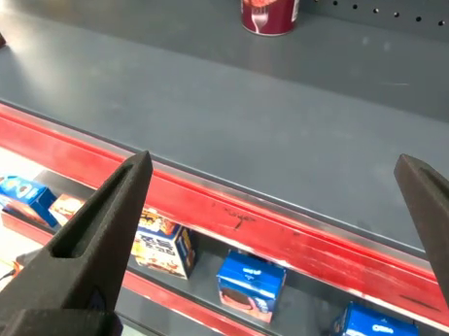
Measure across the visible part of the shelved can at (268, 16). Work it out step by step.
Physical span: about 7.1 cm
Endpoints: (241, 16), (296, 16)
Apparent span = 296 - 241 = 55 px
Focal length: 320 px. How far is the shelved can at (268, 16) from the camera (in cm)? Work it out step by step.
Distance = focal length * physical span / apparent span = 320 * 7.1 / 55 = 41.3 cm
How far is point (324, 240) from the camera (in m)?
0.244
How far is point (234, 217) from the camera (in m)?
0.271
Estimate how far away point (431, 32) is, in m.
0.393
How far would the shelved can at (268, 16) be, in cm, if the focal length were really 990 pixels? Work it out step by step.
Distance = focal length * physical span / apparent span = 990 * 7.1 / 55 = 127.8 cm
